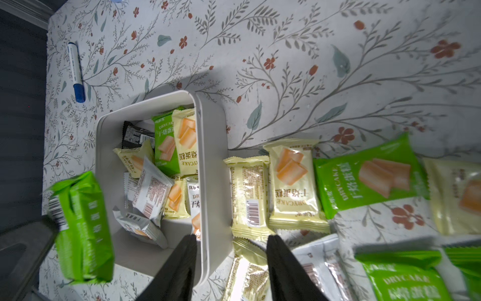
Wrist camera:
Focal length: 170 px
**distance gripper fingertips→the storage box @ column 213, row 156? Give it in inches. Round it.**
4in

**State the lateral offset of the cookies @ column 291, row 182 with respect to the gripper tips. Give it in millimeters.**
Right: 56mm

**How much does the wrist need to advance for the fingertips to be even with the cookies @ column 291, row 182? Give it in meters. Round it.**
0.07m

